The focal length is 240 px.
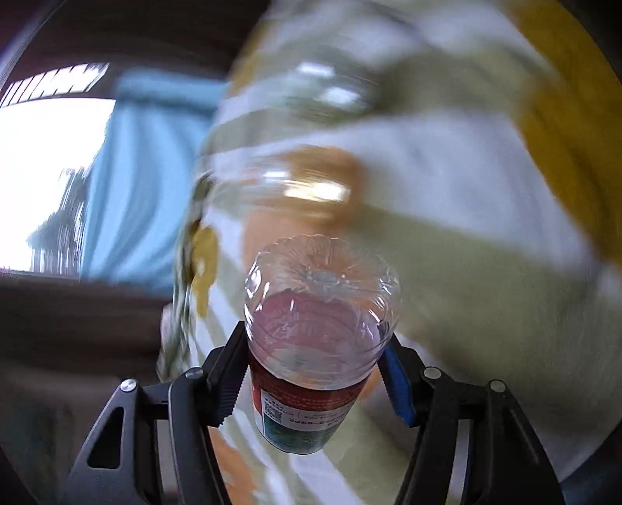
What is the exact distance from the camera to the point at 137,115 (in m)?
0.73

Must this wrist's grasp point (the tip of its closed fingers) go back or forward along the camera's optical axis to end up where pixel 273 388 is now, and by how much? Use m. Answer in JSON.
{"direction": "back", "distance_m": 0.043}

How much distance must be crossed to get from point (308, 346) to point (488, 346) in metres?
0.09

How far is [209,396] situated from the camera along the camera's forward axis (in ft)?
0.23

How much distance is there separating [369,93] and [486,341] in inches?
7.56

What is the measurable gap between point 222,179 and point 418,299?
1.492ft

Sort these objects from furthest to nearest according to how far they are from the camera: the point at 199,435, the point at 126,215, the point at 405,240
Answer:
the point at 126,215, the point at 405,240, the point at 199,435

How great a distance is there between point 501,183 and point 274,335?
0.414 feet

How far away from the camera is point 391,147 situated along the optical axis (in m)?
0.14

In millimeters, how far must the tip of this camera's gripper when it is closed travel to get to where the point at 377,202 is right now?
93

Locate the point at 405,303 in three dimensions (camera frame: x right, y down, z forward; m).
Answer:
(0.057, 0.024, 0.134)

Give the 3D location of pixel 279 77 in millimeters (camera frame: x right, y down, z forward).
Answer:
(-49, -296, 293)

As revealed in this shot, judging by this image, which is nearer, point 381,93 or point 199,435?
point 199,435

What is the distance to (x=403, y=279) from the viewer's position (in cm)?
13.7

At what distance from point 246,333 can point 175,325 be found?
0.74m

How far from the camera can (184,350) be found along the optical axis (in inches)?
26.49

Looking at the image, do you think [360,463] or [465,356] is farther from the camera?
[360,463]

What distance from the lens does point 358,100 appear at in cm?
16.4

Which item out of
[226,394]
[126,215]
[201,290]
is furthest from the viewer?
[126,215]

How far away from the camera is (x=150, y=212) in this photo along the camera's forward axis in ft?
3.01

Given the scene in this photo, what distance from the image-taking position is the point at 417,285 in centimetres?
12.9

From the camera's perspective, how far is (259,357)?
8.5 cm

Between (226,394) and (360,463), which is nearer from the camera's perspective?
(226,394)

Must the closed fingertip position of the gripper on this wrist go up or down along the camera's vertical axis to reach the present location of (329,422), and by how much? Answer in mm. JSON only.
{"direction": "down", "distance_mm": 40}

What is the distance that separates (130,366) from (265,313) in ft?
4.60

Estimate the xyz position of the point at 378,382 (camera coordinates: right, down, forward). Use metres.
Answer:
(0.047, 0.083, 0.147)

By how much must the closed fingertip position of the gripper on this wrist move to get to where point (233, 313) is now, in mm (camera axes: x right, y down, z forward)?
(-131, 49, 254)
